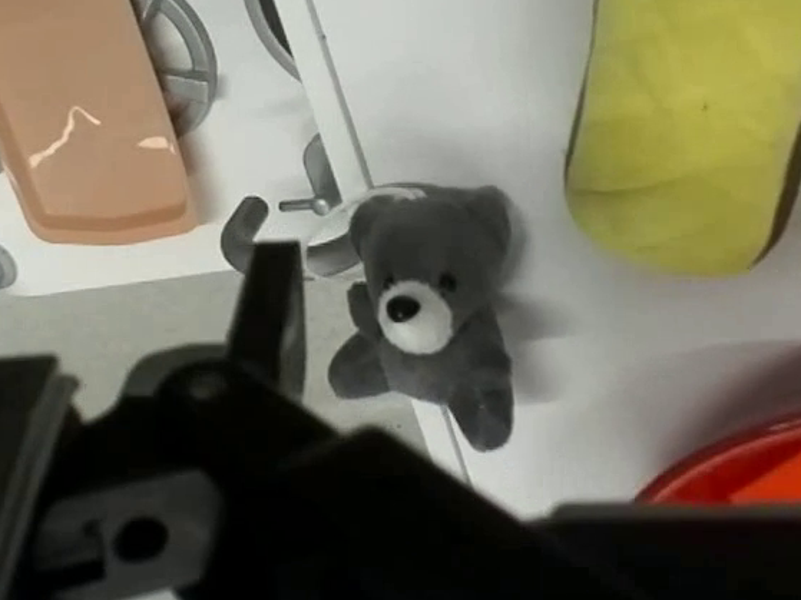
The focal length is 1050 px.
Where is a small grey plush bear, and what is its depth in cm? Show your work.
Location: (427, 232)
Edges: (420, 185), (420, 400)
Apparent size = 400 - 185 = 215 px
Physical size: about 5.7 cm
Distance = focal length * physical size / apparent size = 1050 * 5.7 / 215 = 27.8 cm
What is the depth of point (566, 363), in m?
0.298
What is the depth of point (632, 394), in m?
0.296
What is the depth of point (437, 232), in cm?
26.5
